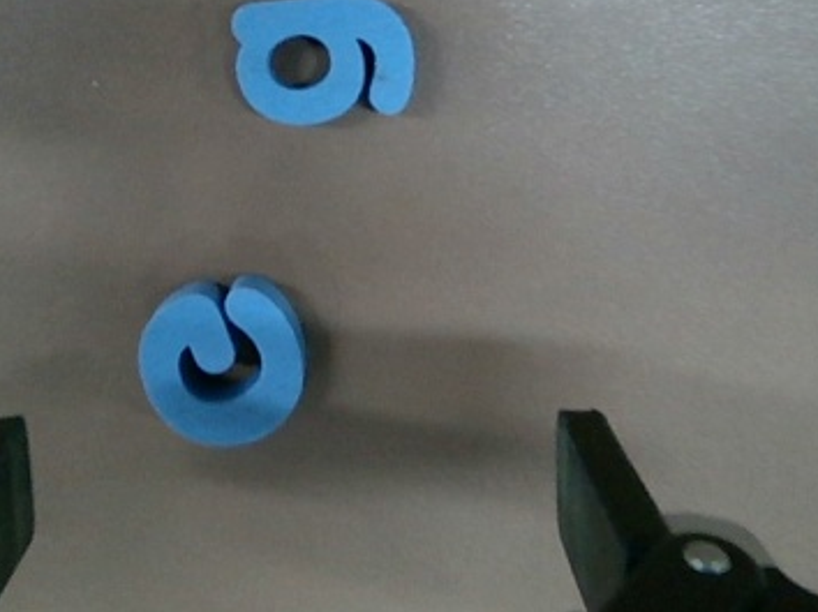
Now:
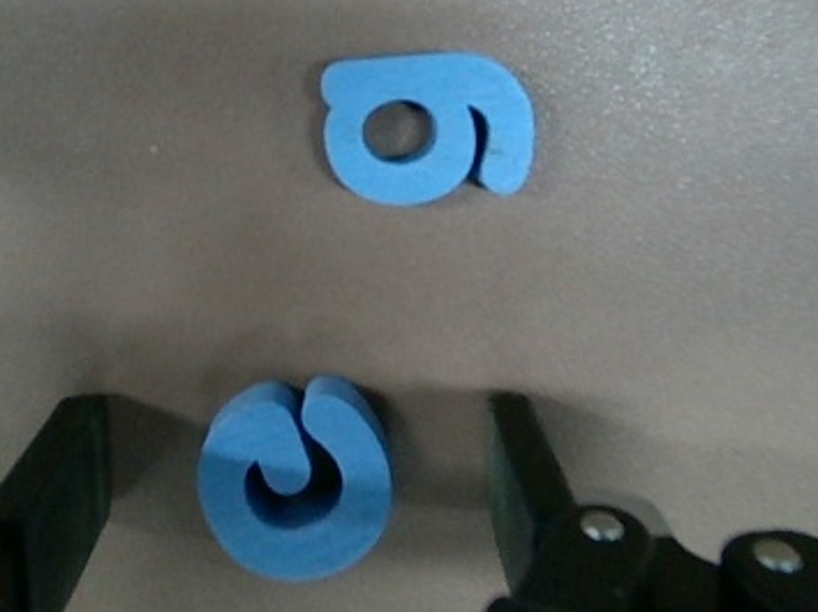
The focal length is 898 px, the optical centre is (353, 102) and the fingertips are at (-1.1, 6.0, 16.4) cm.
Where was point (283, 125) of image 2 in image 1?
[203, 60]
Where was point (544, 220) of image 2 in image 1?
[429, 138]
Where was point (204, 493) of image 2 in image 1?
[144, 373]
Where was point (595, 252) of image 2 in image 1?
[479, 167]
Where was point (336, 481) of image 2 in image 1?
[256, 361]
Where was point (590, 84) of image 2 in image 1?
[466, 18]
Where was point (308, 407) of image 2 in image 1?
[231, 299]
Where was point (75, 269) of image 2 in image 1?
[32, 187]
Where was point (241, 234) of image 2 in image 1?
[171, 154]
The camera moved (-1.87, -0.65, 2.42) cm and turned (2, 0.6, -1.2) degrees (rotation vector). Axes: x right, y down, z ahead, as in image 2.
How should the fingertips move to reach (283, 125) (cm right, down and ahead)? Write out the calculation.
Match in image 1: (203, 60)
Lens distortion: small
With the camera's turn undone = (203, 60) rotated by (-2, -0.6, 1.2) degrees = (194, 88)
Parallax in x = 194 - 283 = -89 px
Pixels from centre = 194 - 353 = -159 px
Depth = (focal length × move right - pixels from centre × move ahead) / parallax = (898 × (-1.87) - (-159) × 2.42) / (-89) = (-1679.26 - (-384.78)) / (-89) = -1294.48 / (-89) = 14.5 cm
Right of the camera = (x - centre x) × depth / focal length = (283 - 353) × 14.5 / 898 = -1.1 cm
Down from the camera = (y - centre y) × depth / focal length = (125 - 102) × 14.5 / 898 = 0.4 cm
Offset = (right, down, depth) - fingertips = (-1.1, 0.4, 14.5) - (-1.1, 6.0, 16.4) = (0.0, -5.6, -1.9) cm
If I closed now, would that point be between the fingertips? no
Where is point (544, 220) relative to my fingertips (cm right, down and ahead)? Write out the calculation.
Match in image 1: (429, 138)
Lens distortion: small
With the camera's turn undone = (429, 138) rotated by (-2, -0.6, 1.2) degrees = (419, 171)
Parallax in x = 419 - 544 = -125 px
Pixels from centre = 419 - 353 = 66 px
Depth = (focal length × move right - pixels from centre × move ahead) / parallax = (898 × (-1.87) - 66 × 2.42) / (-125) = (-1679.26 - 159.72) / (-125) = -1838.98 / (-125) = 14.7 cm
Right of the camera = (x - centre x) × depth / focal length = (544 - 353) × 14.7 / 898 = 3.1 cm
Down from the camera = (y - centre y) × depth / focal length = (220 - 102) × 14.7 / 898 = 1.9 cm
Offset = (right, down, depth) - fingertips = (3.1, 1.9, 14.7) - (-1.1, 6.0, 16.4) = (4.2, -4.1, -1.7) cm
If I closed now, would that point be between the fingertips? no
